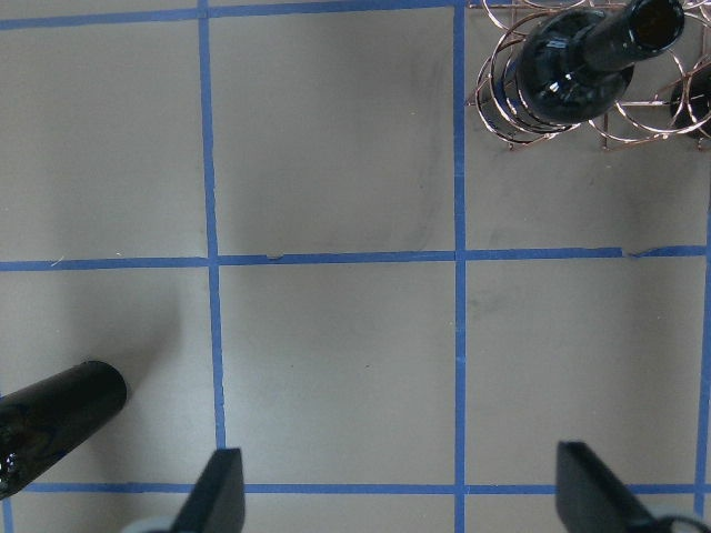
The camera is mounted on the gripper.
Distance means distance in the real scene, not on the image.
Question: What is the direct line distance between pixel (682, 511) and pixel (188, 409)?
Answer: The straight-line distance between pixel (682, 511) and pixel (188, 409) is 51.1cm.

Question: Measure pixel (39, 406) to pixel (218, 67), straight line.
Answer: The straight-line distance between pixel (39, 406) and pixel (218, 67) is 33.9cm.

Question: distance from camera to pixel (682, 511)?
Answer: Measured from the camera, pixel (682, 511) is 51.1cm away.

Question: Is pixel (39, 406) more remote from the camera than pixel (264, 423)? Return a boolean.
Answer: False

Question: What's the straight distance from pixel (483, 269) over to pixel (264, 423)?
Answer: Between pixel (483, 269) and pixel (264, 423), the distance is 27.0cm.

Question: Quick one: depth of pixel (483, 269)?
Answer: Looking through the camera, pixel (483, 269) is about 49.8cm away.

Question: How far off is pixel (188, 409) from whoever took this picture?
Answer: Pixel (188, 409) is at a depth of 52.8cm.

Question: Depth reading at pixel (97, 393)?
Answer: In camera coordinates, pixel (97, 393) has a depth of 48.4cm.

